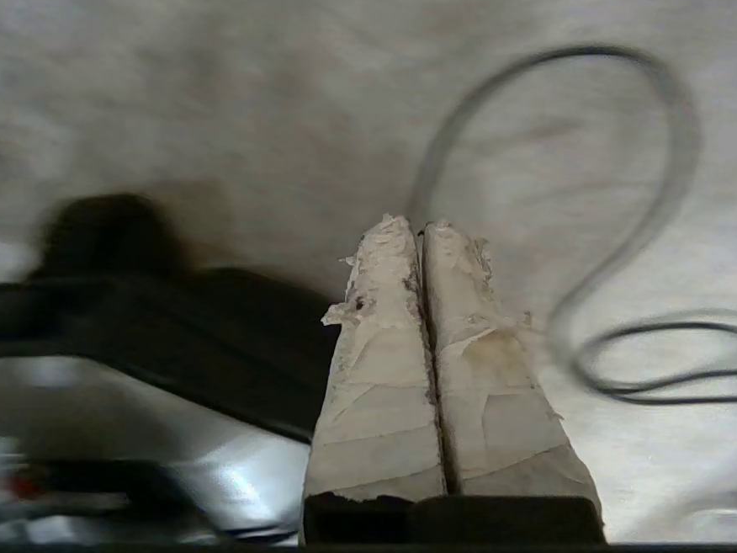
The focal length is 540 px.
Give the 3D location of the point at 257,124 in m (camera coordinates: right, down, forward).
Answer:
(-0.096, -0.131, 0.470)

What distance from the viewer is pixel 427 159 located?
18.38 inches

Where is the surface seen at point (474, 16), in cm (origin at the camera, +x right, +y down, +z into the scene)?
(7.8, -19.1, 39.7)

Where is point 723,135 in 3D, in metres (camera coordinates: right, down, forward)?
(0.279, -0.111, 0.421)

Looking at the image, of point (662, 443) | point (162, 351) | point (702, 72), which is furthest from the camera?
point (662, 443)

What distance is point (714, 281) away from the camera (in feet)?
1.634

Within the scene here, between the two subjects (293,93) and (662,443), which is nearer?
(293,93)

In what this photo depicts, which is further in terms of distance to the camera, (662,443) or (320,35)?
(662,443)

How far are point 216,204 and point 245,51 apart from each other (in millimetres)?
150

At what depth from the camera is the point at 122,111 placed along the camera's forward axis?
48.0cm

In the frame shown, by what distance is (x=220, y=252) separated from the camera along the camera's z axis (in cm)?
55.5

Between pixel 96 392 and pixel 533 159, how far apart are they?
1.203ft

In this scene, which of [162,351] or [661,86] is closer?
[162,351]

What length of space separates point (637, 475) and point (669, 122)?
464mm

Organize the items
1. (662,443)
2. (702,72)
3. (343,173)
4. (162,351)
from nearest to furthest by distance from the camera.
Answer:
1. (162,351)
2. (702,72)
3. (343,173)
4. (662,443)

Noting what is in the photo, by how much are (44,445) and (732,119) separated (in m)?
0.548

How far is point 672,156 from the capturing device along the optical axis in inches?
17.15

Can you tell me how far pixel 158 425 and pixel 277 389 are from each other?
0.249ft

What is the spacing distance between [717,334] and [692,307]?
4.5 centimetres

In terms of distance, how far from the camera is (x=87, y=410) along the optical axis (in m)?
0.326

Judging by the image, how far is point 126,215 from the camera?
0.477 metres

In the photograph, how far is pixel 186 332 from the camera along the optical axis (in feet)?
1.150

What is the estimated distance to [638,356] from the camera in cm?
56.4
